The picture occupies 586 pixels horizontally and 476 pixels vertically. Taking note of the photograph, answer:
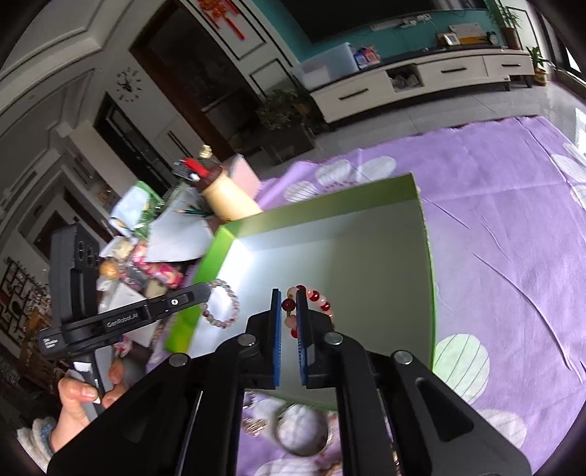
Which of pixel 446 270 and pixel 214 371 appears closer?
pixel 214 371

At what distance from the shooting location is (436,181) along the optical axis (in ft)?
0.847

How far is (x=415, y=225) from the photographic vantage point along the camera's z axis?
9.14 inches

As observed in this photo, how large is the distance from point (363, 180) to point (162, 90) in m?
2.677

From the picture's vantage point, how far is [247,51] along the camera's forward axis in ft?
4.731

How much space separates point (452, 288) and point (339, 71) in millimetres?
1695

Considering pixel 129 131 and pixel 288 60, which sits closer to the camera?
pixel 288 60

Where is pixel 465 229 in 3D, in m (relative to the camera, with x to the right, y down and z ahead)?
(0.194, -0.010, 0.194)

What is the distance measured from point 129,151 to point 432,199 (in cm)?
430.0

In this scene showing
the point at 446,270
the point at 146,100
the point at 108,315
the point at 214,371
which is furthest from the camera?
the point at 146,100

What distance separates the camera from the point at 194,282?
0.915 ft

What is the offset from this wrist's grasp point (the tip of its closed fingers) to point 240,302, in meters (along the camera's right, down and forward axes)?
(-0.073, 0.057, 0.182)

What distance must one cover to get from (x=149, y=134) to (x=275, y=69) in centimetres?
193.6

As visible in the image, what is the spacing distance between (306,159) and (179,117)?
5.506ft

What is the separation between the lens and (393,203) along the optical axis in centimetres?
22.5

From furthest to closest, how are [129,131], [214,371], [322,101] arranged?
[129,131]
[322,101]
[214,371]

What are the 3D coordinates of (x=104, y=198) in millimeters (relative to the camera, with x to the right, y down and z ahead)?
(-3347, -718, 2992)

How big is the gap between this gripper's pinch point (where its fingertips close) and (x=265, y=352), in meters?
0.052

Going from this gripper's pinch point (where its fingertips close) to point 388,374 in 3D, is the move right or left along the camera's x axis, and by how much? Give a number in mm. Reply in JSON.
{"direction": "right", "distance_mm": 34}

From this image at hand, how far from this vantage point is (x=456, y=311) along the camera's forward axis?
15.3 centimetres

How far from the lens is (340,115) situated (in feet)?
5.009

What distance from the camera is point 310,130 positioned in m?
1.679

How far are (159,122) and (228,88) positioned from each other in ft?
5.036

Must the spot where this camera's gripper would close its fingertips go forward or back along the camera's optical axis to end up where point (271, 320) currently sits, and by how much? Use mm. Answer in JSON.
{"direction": "back", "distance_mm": 34}

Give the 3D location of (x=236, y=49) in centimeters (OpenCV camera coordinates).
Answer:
(-47.5, -167.2, 143.5)

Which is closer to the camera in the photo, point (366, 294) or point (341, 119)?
point (366, 294)

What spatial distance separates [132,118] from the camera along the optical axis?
217.2 centimetres
